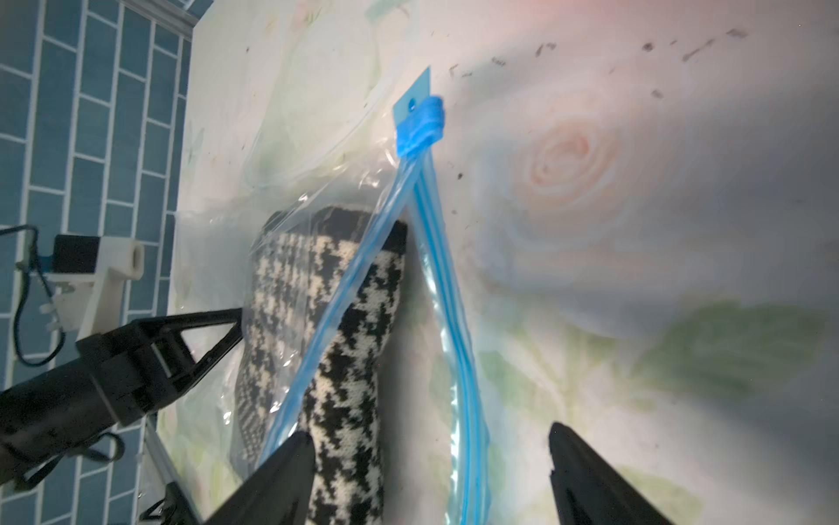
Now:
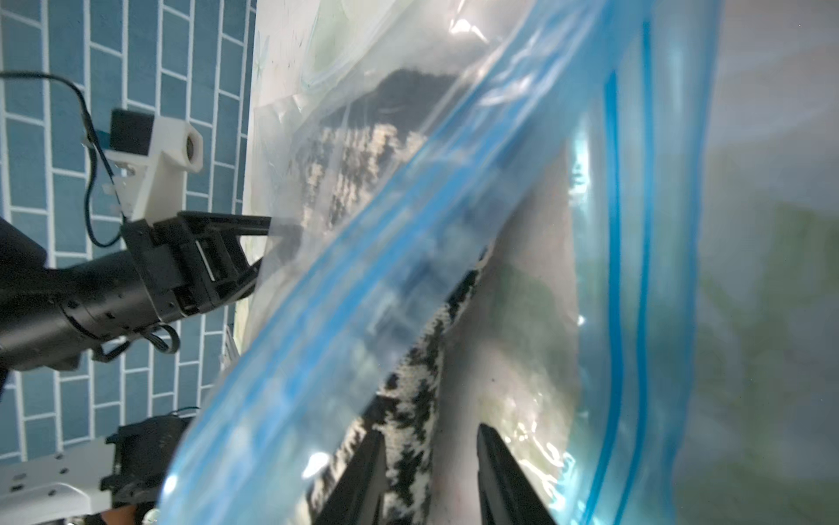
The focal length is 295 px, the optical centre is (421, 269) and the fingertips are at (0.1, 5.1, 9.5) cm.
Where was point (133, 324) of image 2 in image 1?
[75, 438]
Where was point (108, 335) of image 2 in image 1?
[45, 455]
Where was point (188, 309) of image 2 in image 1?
[145, 408]
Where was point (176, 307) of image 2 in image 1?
[135, 409]
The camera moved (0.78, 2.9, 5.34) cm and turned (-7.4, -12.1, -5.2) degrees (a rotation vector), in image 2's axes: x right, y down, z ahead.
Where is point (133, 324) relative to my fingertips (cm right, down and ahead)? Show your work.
Match in image 1: (75, 438)
Lens distortion: small
Without the rotation = (75, 438) rotated by (7.4, 12.1, 5.2) degrees = (198, 344)
Shift in x = 198 - 133 = 65 px
Pixels from centre = 198 - 421 = -223 px
Depth = (focal length × move right - pixels from centre × move ahead) / shift = (295 × 0.78 - (-223) × 5.34) / 65 = (230.1 - (-1190.82)) / 65 = 1420.92 / 65 = 21.9 cm
Right of the camera ≈ -21.5 cm
Down from the camera ≈ 3.7 cm
From the fingertips = (right, down, depth) - fingertips = (-21.5, 3.7, 21.9) - (0.1, 5.1, 9.5) = (-21.6, -1.4, 12.4) cm
Between the fingers? no
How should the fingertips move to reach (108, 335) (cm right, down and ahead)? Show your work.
Match in image 1: (45, 455)
Lens distortion: small
Without the rotation = (45, 455) rotated by (7.4, 12.1, 5.2) degrees = (180, 353)
Shift in x = 180 - 108 = 72 px
Pixels from centre = 180 - 421 = -241 px
Depth = (focal length × move right - pixels from centre × move ahead) / shift = (295 × 0.78 - (-241) × 5.34) / 72 = (230.1 - (-1286.94)) / 72 = 1517.04 / 72 = 21.1 cm
Right of the camera ≈ -22.5 cm
Down from the camera ≈ 4.3 cm
From the fingertips = (right, down, depth) - fingertips = (-22.5, 4.3, 21.1) - (0.1, 5.1, 9.5) = (-22.6, -0.8, 11.6) cm
Between the fingers? no
